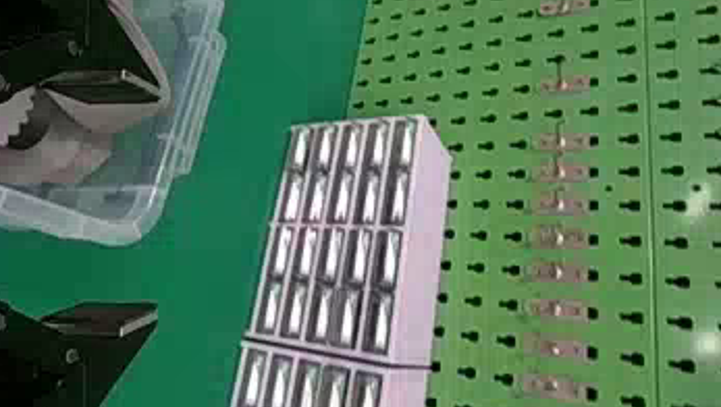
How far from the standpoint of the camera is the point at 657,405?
530 millimetres

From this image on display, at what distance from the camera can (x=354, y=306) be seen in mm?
561

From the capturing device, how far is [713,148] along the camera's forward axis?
1.942 feet

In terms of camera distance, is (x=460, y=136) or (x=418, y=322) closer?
(x=418, y=322)

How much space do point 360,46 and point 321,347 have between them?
2.039 feet

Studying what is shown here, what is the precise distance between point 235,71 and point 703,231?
2.109 feet

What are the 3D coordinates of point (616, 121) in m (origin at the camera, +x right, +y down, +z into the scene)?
(0.372, -0.120, 0.657)

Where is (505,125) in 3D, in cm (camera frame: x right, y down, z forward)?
(23.4, -12.6, 72.8)

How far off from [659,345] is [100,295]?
0.638 m

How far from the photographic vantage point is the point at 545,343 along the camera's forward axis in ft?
1.967

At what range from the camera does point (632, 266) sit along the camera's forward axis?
587 mm

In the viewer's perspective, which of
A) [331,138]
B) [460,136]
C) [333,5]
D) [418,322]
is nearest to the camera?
[418,322]

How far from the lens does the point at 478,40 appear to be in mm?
803

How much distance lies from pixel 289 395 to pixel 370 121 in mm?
387

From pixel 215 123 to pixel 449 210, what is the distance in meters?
0.378

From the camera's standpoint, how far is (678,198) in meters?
0.591

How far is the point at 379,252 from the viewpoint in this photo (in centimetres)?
58.1

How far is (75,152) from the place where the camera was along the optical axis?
12.61 inches

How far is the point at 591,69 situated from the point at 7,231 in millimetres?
769

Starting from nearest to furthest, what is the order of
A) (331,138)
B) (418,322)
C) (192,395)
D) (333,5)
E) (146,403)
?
(146,403), (192,395), (418,322), (331,138), (333,5)

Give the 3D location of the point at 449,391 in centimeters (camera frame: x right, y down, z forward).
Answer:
(12.5, 26.5, 63.1)

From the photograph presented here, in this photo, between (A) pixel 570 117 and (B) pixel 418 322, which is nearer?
(B) pixel 418 322
